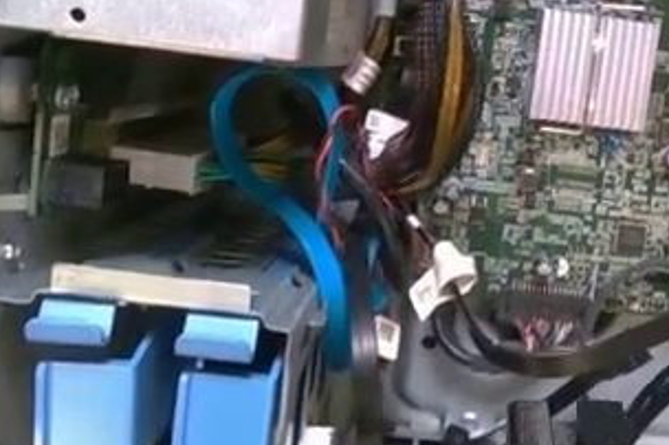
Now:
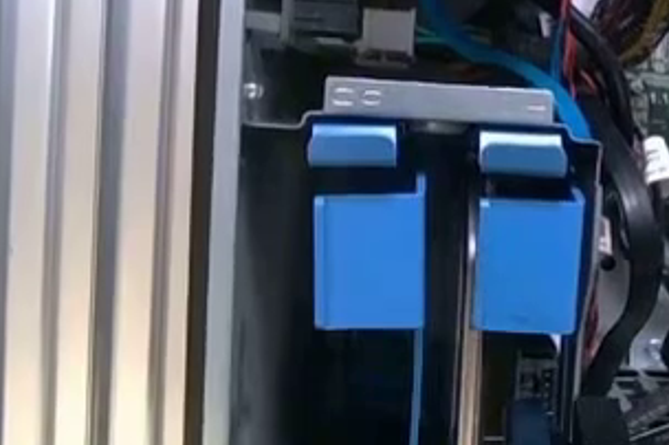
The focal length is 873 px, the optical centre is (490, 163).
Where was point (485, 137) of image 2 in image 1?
[190, 321]
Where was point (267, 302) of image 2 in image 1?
hidden
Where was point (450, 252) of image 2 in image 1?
[168, 405]
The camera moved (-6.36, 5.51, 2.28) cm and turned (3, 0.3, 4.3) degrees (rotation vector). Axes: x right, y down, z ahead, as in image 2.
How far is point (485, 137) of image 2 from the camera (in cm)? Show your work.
In image 1: (190, 321)
Lens distortion: small
Corrected for the turn = (190, 321) rotated by (-3, -0.3, -4.3) degrees = (196, 392)
Parallax in x = 196 - 485 = -289 px
Pixels from centre = 196 - 490 = -294 px
Depth = (focal length · move right - pixels from centre · move ahead) / parallax = (873 · (-6.36) - (-294) · 2.28) / (-289) = (-5552.28 - (-670.32)) / (-289) = -4881.96 / (-289) = 16.9 cm
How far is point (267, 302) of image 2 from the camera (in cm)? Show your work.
In image 1: hidden, so can't triangulate
Estimated depth ≈ 20.4 cm
